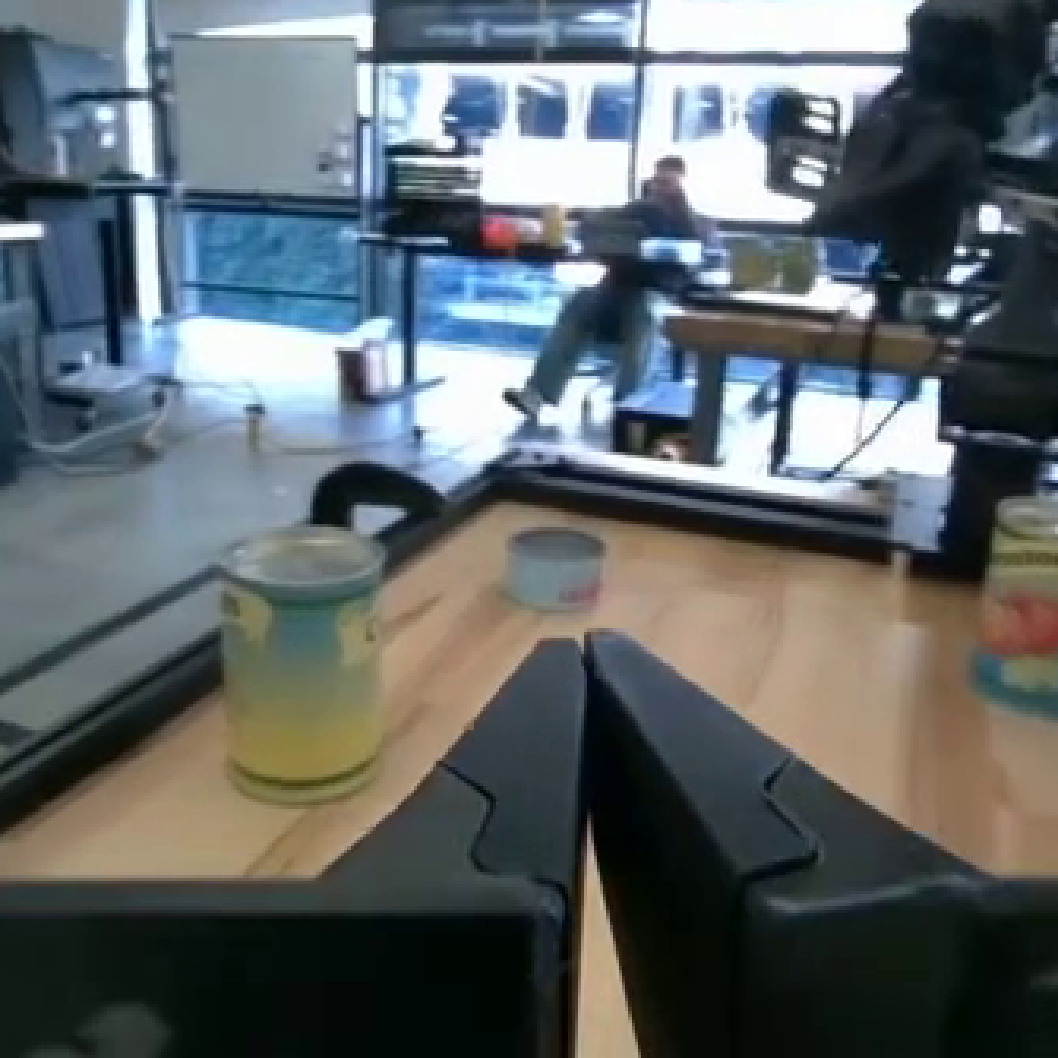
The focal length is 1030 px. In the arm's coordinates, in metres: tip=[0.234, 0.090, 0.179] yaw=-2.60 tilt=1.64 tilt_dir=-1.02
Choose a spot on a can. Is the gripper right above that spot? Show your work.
Can: pixel (301, 573)
Going straight down, the gripper lands: below the picture
Offset right in the picture ~ -0.080 m
Offset up in the picture ~ 0.285 m
Picture right, in the arm's axes = (cos(yaw), sin(yaw)) = (cos(-2.60), sin(-2.60)) = (-0.857, -0.516)
Picture up, in the arm's axes = (-sin(yaw), cos(yaw)) = (0.516, -0.857)
Move = offset right * picture right + offset up * picture up = -0.080 * (-0.857, -0.516) + 0.285 * (0.516, -0.857) = (0.216, -0.203) m
Goal = tip + move = (0.234, 0.090) + (0.216, -0.203) = (0.450, -0.113) m
Distance to move = sqrt(0.216**2 + (-0.203)**2) = 0.296 m
Lined up (within 0.02 m)? 0.296 >= 0.02, so no
